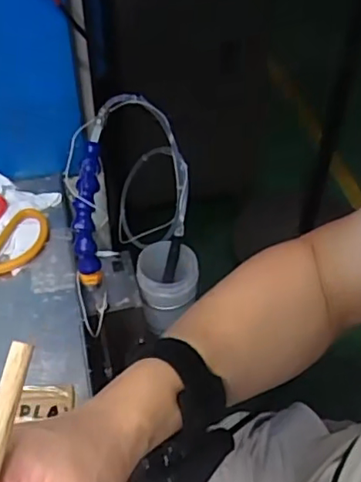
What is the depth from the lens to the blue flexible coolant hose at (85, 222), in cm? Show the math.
Edge pixels: (87, 142), (88, 286)
Physical size parallel to the image plane ≈ 14.5 cm
Size in the image = √((88 − 87)² + (286 − 142)²) = 144 px
Focal length ≈ 580 px
Distance from the camera = focal length × physical size / size in the image = 580 × 14.5 / 144 = 58.4 cm
